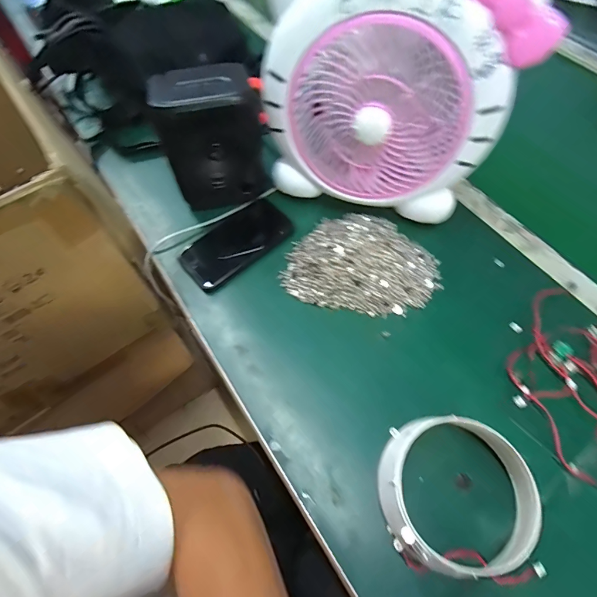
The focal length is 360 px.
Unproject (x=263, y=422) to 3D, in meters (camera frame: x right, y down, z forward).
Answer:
(-0.037, 0.128, 0.371)

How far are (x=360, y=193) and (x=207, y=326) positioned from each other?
0.253 m

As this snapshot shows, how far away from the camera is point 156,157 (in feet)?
1.754

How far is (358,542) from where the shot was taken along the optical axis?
32.2 centimetres

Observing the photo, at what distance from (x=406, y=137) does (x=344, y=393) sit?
0.279 m

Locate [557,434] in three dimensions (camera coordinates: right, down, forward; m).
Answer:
(0.260, 0.137, 0.362)

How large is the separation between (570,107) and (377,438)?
106.4 centimetres

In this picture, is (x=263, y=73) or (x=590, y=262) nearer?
(x=263, y=73)

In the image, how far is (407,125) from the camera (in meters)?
0.373

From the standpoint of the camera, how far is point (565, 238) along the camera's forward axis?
104.5cm

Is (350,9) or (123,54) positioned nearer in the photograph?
(350,9)

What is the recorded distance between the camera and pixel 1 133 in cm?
82.2

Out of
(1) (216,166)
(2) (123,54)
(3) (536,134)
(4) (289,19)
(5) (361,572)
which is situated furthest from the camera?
(3) (536,134)

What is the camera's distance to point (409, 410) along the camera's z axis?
37.0 centimetres

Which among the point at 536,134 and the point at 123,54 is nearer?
the point at 123,54

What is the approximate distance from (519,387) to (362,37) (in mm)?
411

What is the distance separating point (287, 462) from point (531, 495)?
0.210m

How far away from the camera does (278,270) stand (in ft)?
1.494

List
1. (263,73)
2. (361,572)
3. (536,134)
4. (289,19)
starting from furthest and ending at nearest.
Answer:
(536,134) > (263,73) > (289,19) > (361,572)

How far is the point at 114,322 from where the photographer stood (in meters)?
0.529

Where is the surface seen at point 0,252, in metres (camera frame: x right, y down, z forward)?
(-0.286, -0.044, 0.345)

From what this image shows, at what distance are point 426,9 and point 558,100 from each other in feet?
2.932

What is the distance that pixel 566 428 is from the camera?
0.366 meters
